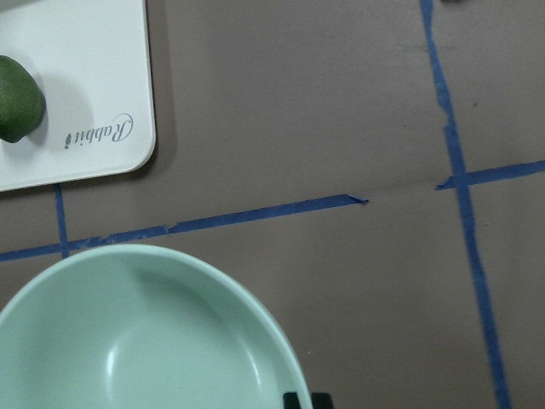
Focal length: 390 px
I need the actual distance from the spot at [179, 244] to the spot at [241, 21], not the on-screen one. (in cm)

Around 22.2 cm.

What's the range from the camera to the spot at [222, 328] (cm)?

Depth: 18.4 cm.

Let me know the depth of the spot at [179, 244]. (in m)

The camera is 0.386 m from the spot at [179, 244].

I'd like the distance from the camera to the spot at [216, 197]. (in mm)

About 375 mm from the camera.

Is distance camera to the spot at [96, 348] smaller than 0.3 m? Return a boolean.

True

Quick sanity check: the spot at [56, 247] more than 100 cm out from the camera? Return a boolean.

False

